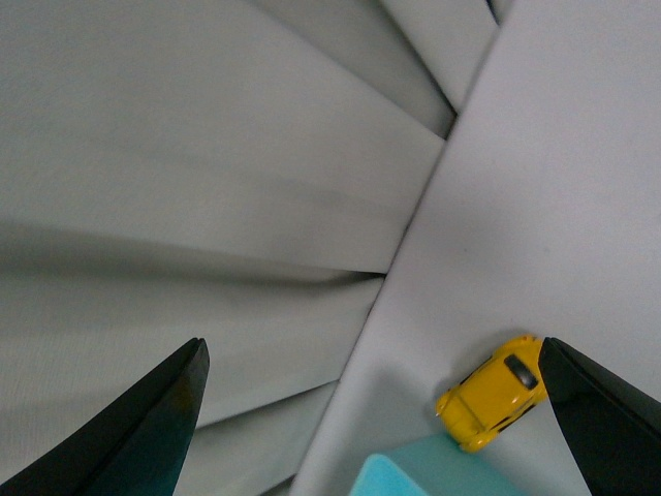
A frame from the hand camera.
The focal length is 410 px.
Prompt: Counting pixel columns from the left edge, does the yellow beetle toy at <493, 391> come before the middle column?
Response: no

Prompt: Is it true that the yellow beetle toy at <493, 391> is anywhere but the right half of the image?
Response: no

